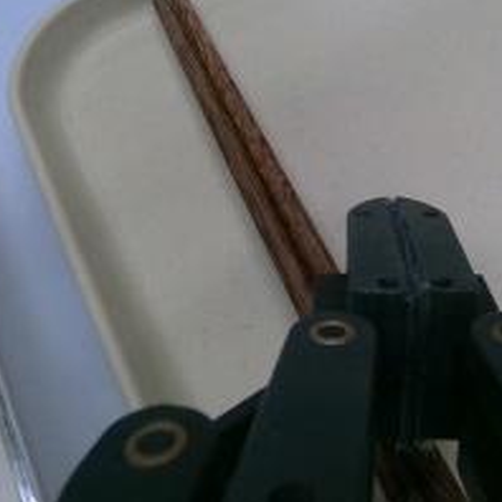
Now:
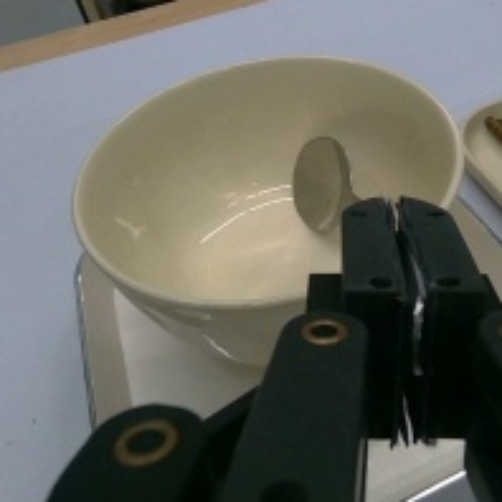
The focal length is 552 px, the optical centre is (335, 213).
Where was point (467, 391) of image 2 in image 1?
on the gripper
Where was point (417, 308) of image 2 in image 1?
on the gripper
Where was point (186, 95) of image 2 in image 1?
out of view
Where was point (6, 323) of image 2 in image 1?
out of view
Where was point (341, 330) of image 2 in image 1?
on the gripper
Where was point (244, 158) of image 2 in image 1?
out of view
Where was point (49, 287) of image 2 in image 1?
out of view
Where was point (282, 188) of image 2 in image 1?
out of view
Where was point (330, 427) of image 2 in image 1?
on the gripper
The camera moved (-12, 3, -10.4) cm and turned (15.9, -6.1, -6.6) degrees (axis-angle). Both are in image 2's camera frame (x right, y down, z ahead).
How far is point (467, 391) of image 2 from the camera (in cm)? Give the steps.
In image 1: it moves with the camera, so can't triangulate
Depth ~ 8.0 cm
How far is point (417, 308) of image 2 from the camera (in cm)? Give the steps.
In image 1: it moves with the camera, so can't triangulate
Depth ~ 8.2 cm
